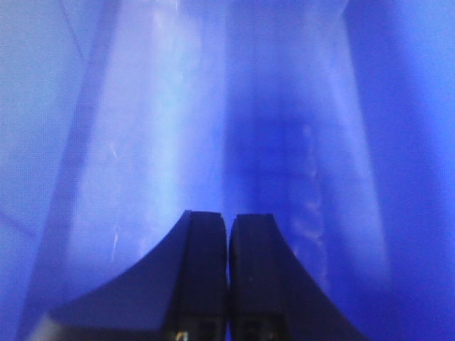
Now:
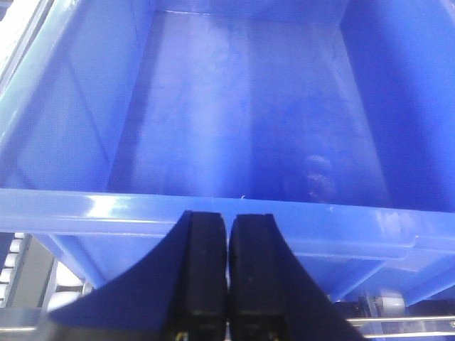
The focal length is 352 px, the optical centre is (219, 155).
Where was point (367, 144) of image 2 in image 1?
[368, 192]
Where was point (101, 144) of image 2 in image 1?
[16, 224]
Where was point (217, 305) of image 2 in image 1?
on the gripper
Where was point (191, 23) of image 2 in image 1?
[154, 11]
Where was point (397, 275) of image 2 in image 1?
out of view
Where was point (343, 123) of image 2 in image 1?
[339, 161]
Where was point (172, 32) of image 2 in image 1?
[128, 24]
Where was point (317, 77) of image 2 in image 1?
[311, 91]
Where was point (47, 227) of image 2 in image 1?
out of view
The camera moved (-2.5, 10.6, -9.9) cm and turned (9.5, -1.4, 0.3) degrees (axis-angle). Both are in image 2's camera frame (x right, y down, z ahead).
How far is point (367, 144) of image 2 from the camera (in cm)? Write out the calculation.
In image 1: (368, 192)
Lens distortion: small
Corrected for the turn = (368, 192) rotated by (-9.5, 1.4, -0.3) degrees = (384, 253)
Disparity in y = 253 − 144 = 109 px
Pixels from centre = 253 − 155 = 98 px
Depth = (focal length × move down − pixels from centre × move ahead) ÷ disparity = (352 × 10.6 − 98 × (-9.9)) ÷ 109 = (3731.2 − (-970.2)) ÷ 109 = 4701.4 ÷ 109 = 43.1 cm
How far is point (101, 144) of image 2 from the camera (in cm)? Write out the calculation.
In image 1: (16, 224)
Lens distortion: small
Corrected for the turn = (16, 224) rotated by (-9.5, 1.4, -0.3) degrees = (18, 287)
Disparity in y = 287 − 144 = 143 px
Pixels from centre = 287 − 155 = 132 px
Depth = (focal length × move down − pixels from centre × move ahead) ÷ disparity = (352 × 10.6 − 132 × (-9.9)) ÷ 143 = (3731.2 − (-1306.8)) ÷ 143 = 5038 ÷ 143 = 35.2 cm
